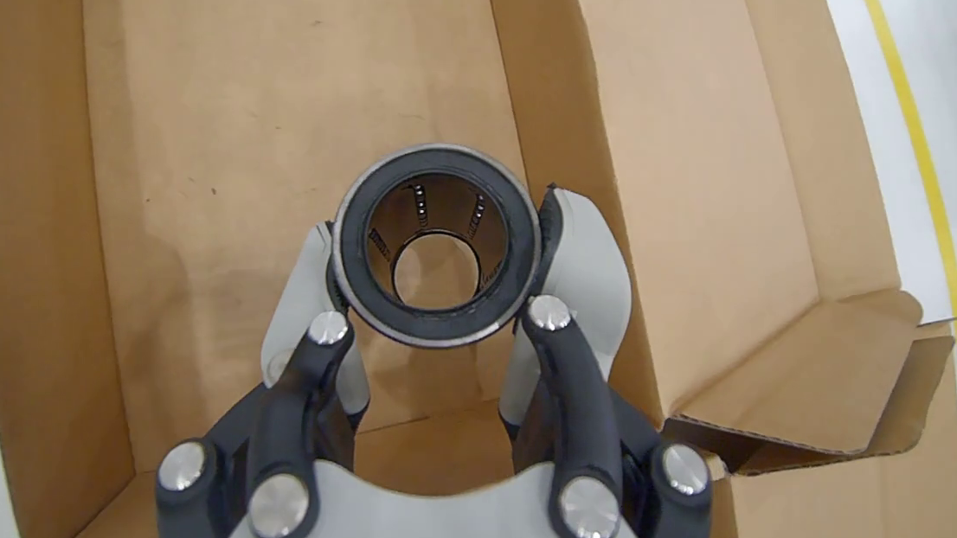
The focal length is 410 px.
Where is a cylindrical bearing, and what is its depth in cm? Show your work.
Location: (524, 241)
Endpoints: (376, 330), (500, 164)
Size in pixels = sqrt((500 - 376)**2 + (330 - 164)**2) = 207 px
Real size ~ 5.4 cm
Distance = focal length * real size / size in pixels = 410 * 5.4 / 207 = 10.7 cm
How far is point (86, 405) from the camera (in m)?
0.15
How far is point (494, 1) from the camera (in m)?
0.22
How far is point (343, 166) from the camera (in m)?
0.20
